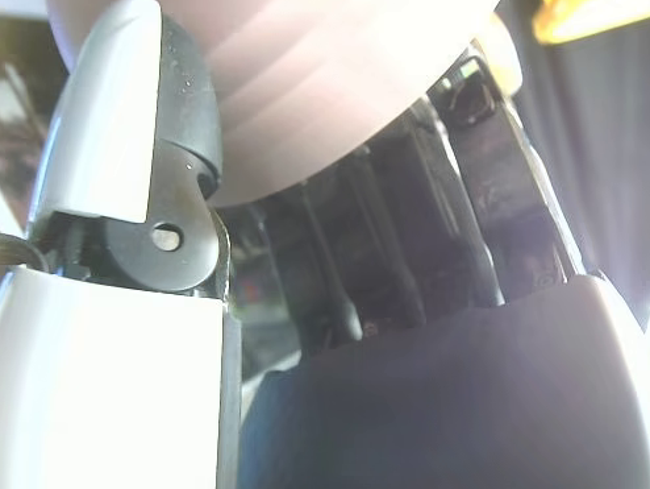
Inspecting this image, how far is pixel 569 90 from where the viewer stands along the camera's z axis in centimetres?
76.5

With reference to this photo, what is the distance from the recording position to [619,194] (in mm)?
750

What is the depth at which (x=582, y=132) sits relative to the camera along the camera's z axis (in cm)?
76.8

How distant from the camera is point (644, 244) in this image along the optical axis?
73.5cm
